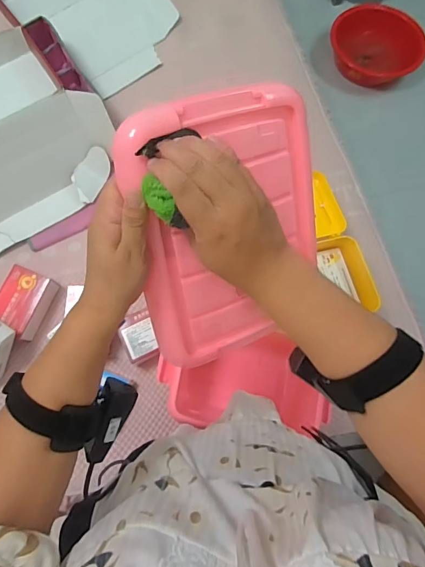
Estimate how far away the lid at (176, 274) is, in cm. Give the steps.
Endpoints: (208, 93), (208, 362)
Actual size ≈ 25.7 cm
Size in the image = 362 − 93 = 269 px
Focal length ≈ 400 px
Depth = focal length × actual size / size in the image = 400 × 25.7 / 269 = 38.2 cm
